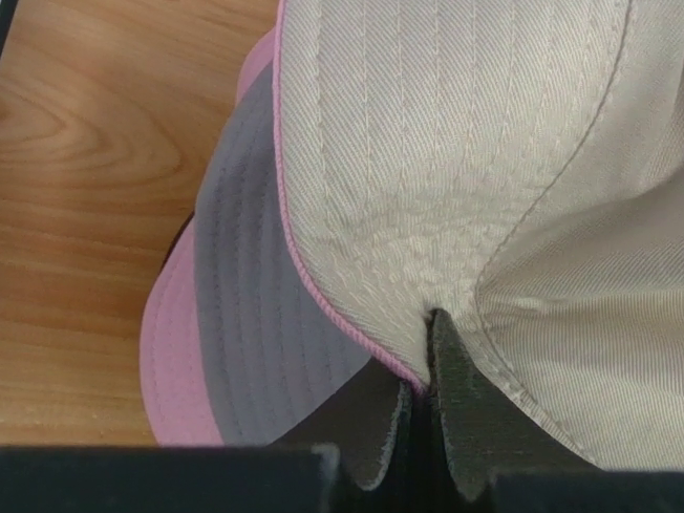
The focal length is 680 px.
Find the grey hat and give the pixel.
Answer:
[257, 315]

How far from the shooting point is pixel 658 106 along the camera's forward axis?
0.442ft

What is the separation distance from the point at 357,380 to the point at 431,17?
0.222 feet

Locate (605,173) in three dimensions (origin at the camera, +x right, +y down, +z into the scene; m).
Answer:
(0.056, -0.017, 0.138)

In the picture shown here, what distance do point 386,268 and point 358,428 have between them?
0.046 m

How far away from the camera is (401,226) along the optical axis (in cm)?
12.5

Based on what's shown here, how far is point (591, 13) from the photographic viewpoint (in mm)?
130

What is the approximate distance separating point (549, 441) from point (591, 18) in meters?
0.091

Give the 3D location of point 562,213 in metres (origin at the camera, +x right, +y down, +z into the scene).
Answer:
(0.047, -0.009, 0.140)

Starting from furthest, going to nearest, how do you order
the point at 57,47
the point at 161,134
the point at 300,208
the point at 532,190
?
the point at 161,134 → the point at 57,47 → the point at 532,190 → the point at 300,208

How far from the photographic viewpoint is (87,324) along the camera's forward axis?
276 mm

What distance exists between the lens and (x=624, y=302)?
140mm

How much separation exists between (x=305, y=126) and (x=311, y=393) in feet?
0.232

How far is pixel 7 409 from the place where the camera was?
0.849 ft

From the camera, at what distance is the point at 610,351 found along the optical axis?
0.138 m

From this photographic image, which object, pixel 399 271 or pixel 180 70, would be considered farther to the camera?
pixel 180 70

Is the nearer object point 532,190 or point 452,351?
point 452,351

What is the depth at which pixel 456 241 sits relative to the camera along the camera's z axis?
13.4 centimetres
